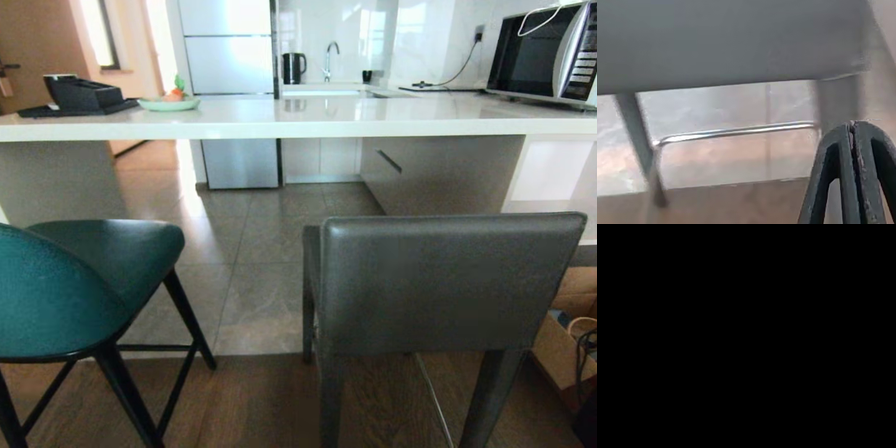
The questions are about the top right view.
The range from the camera to point column 795, row 183 is 105.5 cm.
Of point column 667, row 201 and point column 719, row 116, the one farther from the camera is point column 719, row 116.
The distance between the lens and point column 853, row 60 is 39.7 cm.
The scene depth at point column 756, row 95 is 139.1 cm.
Behind point column 852, row 104, at a greater camera distance, sits point column 681, row 186, by 68.6 cm.
